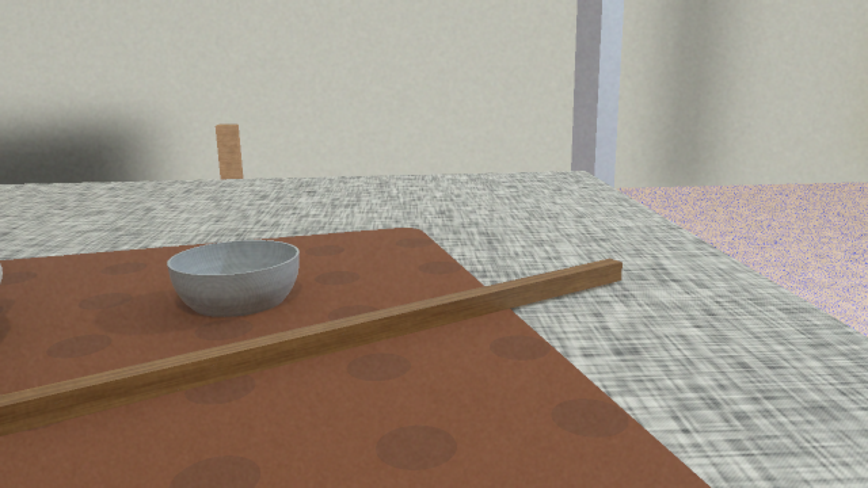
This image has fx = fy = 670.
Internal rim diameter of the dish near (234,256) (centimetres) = 6.0
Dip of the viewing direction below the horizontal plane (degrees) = 15
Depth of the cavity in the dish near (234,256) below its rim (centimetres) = 2.1
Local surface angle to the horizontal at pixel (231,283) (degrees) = 85
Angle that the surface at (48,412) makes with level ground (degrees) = 90
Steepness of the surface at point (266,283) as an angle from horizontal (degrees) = 80
